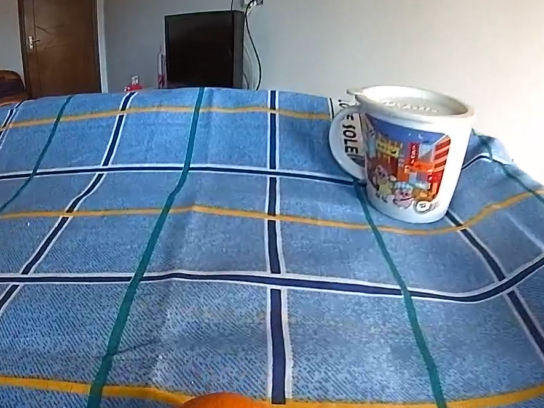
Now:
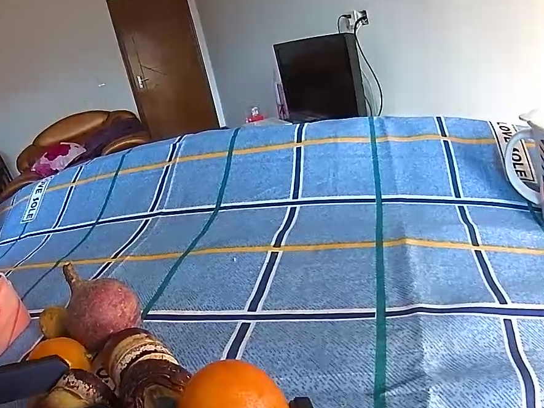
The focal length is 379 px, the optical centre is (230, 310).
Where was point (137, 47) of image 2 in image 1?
[35, 7]
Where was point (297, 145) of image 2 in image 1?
[121, 113]
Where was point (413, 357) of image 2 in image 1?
[153, 323]
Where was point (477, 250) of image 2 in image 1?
[271, 219]
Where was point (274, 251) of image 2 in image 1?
[65, 216]
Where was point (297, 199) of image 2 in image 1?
[107, 165]
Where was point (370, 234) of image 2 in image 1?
[160, 201]
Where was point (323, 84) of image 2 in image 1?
[206, 58]
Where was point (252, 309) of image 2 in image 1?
[25, 272]
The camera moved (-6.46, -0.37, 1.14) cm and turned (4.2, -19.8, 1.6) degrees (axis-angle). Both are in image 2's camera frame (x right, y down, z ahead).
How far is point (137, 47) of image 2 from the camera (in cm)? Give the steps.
In image 1: (35, 7)
Lens distortion: too large to triangulate
Depth: about 342.5 cm
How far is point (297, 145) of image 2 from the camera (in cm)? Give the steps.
In image 1: (121, 113)
Lens distortion: too large to triangulate
Depth: about 36.8 cm
